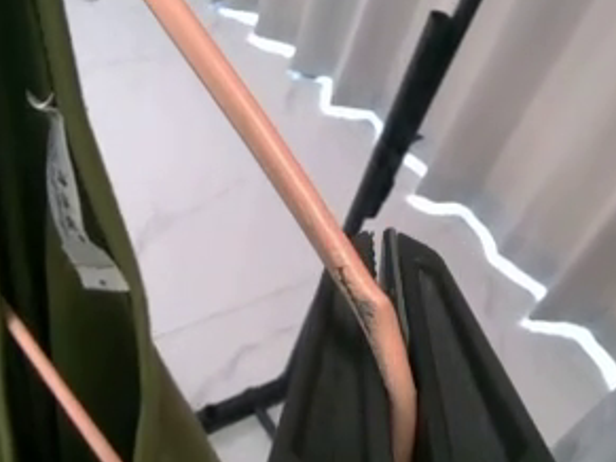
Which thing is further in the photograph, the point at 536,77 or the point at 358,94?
the point at 358,94

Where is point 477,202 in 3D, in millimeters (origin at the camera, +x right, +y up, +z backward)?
(419, 70, -1685)

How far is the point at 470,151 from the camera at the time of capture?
1610 mm

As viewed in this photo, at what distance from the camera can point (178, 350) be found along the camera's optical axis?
1.246 m

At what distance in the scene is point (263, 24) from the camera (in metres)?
1.997

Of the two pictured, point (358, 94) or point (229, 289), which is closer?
point (229, 289)

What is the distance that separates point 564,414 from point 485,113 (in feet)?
2.211

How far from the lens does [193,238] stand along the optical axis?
4.706ft

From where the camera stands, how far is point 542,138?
4.846 ft

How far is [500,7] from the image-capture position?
1448mm

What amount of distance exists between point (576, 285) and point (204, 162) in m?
0.875

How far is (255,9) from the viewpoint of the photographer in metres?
2.029

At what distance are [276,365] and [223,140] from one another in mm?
627

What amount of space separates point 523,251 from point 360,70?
635 mm

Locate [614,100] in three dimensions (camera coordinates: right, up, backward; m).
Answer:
(0.590, 0.249, -1.312)

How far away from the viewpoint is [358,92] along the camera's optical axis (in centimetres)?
186.0

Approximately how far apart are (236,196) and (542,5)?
2.469 feet

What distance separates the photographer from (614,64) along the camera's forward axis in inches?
50.98

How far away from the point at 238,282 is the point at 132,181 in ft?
1.118

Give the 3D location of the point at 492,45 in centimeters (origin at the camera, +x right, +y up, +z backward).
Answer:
(39.5, 39.5, -147.9)
